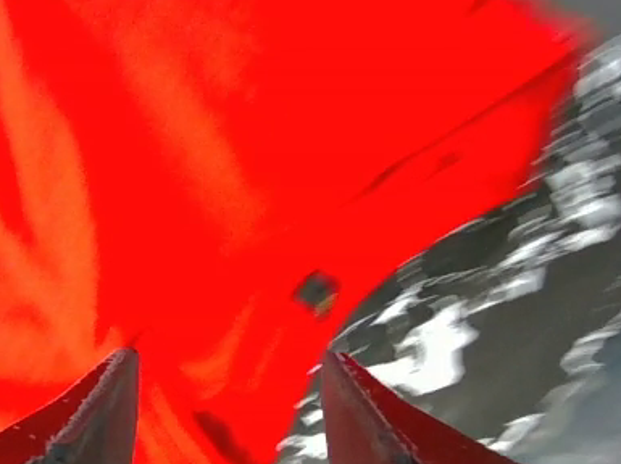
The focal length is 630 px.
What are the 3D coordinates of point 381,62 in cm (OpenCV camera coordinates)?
(2.4, -5.9, 23.1)

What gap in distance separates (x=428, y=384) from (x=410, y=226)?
68 mm

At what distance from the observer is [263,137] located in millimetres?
239

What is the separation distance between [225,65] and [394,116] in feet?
0.210

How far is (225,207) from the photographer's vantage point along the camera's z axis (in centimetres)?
24.5

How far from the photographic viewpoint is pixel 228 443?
266mm

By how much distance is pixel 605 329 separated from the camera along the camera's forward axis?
25.7 cm

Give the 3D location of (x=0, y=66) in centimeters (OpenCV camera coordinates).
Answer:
(-11.9, -6.4, 23.6)

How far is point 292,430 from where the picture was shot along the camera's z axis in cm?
27.1

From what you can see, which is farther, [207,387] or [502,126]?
[207,387]

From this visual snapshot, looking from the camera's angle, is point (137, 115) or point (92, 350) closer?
point (137, 115)

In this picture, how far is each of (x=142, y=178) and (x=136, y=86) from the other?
34 millimetres

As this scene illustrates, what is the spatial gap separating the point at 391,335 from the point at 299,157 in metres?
0.082

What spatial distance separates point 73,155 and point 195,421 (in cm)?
12.2

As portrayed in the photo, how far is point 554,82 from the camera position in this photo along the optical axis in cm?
23.4

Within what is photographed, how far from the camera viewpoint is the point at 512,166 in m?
0.238

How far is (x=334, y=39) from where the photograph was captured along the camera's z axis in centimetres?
23.0

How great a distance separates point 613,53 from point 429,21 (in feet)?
0.212

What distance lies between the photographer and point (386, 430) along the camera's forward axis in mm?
95

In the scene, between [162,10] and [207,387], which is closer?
[162,10]

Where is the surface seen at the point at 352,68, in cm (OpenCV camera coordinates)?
(1.4, -5.8, 23.2)
